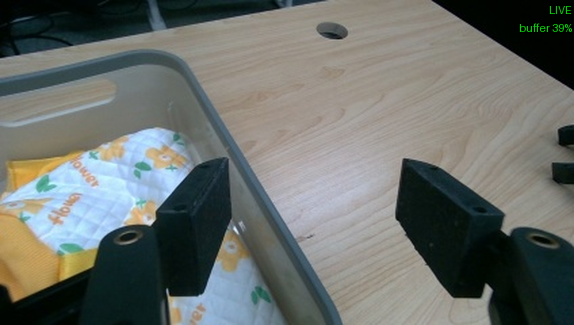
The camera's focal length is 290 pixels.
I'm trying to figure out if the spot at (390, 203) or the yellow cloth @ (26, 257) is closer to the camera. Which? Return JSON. {"answer": "yellow cloth @ (26, 257)"}
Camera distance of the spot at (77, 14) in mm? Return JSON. {"answer_mm": 1528}
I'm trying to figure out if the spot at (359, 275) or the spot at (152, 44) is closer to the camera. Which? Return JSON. {"answer": "spot at (359, 275)"}
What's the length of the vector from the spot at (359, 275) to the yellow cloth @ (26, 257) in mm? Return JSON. {"answer_mm": 221}
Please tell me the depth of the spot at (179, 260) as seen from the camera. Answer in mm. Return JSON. {"answer_mm": 72}
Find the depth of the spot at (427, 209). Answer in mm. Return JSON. {"answer_mm": 84}
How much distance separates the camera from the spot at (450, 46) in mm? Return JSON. {"answer_mm": 460}
